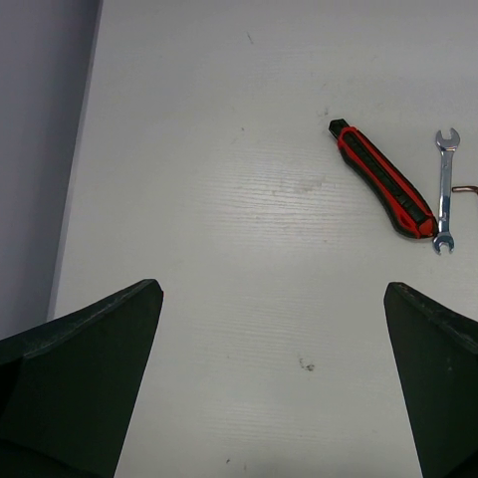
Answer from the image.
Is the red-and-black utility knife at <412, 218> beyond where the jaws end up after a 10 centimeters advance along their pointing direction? yes
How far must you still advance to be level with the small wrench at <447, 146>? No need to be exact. 26 centimeters.
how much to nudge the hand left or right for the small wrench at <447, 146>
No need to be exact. It comes to 18 centimeters right.
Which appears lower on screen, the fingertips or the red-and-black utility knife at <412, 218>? The fingertips are lower in the picture.
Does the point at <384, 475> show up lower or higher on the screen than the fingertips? The point at <384, 475> is lower in the photo.
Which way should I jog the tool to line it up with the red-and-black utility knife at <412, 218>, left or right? Right, I think.
